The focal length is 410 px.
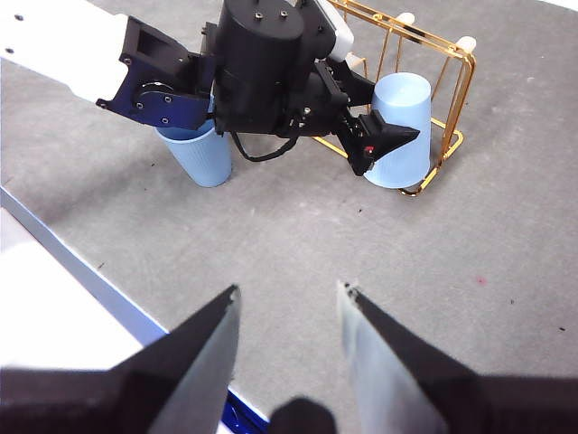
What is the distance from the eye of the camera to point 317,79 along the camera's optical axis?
1.074ft

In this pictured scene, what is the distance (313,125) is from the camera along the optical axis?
349mm

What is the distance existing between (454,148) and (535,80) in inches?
7.04

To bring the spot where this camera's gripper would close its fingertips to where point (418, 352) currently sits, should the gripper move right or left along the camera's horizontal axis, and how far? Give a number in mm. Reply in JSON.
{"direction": "right", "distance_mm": 27}

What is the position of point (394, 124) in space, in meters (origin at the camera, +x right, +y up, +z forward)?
(0.096, 0.090, 0.401)

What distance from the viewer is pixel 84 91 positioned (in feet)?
0.98

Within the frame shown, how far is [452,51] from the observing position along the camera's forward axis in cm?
38.2

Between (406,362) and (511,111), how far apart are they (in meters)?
0.58

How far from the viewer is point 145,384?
6.1 centimetres

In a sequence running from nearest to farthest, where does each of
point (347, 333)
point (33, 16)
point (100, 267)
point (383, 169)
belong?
point (347, 333)
point (33, 16)
point (383, 169)
point (100, 267)

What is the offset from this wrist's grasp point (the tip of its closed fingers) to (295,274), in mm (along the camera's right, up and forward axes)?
(0, -43, 345)

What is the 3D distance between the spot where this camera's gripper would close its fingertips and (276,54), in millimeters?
201

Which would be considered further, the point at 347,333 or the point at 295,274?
the point at 295,274

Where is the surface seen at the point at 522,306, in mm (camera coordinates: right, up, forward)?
(241, -97, 436)

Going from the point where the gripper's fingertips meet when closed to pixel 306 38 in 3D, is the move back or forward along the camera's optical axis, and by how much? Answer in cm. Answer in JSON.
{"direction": "forward", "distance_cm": 16.0}

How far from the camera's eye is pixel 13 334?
468 millimetres

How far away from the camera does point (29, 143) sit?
0.62 metres

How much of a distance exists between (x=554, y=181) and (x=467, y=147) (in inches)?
4.33

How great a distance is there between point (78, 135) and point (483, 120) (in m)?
0.59

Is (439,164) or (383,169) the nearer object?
(383,169)

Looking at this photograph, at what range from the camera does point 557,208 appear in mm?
489

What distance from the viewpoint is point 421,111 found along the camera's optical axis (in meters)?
0.40

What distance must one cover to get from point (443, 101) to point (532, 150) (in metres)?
0.14

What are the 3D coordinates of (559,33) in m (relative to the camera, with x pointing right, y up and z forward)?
(0.412, 0.286, 0.637)

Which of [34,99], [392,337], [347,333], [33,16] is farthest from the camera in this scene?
[34,99]

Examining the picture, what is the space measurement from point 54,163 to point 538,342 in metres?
0.66
